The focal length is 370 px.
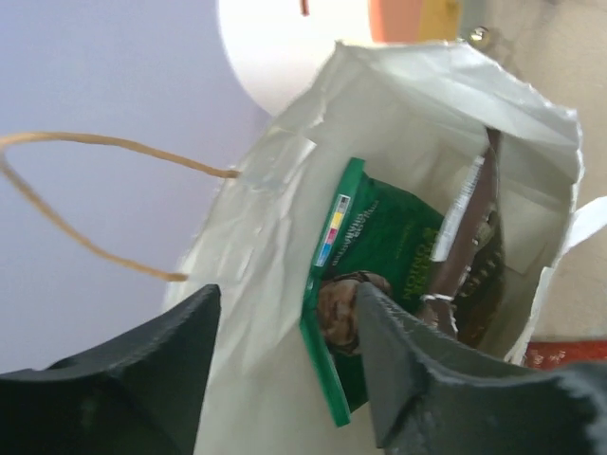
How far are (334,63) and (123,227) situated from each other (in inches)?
14.15

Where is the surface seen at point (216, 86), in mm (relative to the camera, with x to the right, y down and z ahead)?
(-127, -200, 509)

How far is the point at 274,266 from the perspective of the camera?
28.1 centimetres

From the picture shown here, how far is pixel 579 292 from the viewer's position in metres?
0.353

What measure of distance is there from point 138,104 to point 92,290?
0.226 metres

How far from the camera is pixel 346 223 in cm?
27.9

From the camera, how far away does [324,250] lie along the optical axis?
27.3cm

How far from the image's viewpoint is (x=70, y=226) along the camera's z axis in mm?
400

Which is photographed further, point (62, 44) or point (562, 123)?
point (62, 44)

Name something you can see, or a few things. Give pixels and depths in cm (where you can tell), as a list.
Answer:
- brown packet (479, 275)
- green packet (379, 246): 32.2 cm

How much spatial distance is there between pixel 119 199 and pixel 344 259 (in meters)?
0.294

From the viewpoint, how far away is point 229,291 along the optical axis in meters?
0.263

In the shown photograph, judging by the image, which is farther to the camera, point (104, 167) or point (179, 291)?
point (104, 167)

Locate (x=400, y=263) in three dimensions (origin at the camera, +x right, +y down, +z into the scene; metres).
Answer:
(0.088, 0.031, 0.353)

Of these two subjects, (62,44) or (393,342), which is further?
(62,44)

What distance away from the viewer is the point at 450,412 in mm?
57

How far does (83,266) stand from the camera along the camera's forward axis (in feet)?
1.368

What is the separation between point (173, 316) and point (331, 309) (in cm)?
20.3
